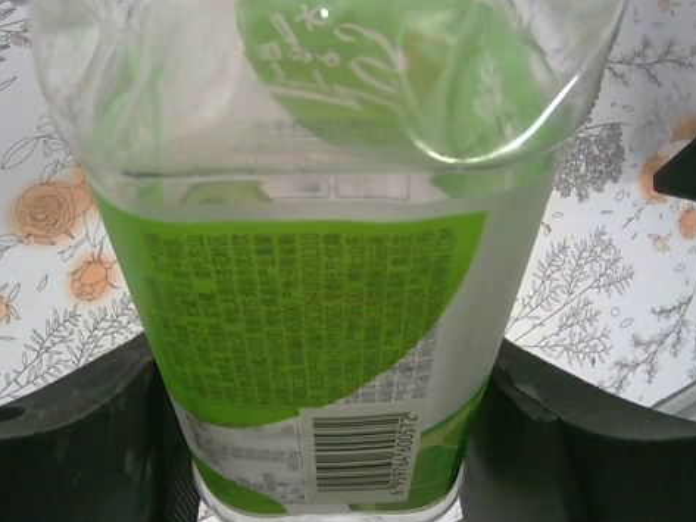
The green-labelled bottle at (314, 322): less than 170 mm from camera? Yes
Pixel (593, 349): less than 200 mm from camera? No
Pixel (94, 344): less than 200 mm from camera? No
